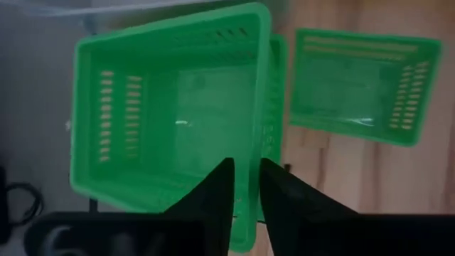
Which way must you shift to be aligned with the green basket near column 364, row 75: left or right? right
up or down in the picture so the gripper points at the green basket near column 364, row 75 up
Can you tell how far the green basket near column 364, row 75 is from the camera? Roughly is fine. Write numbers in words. two hundred ninety-four millimetres
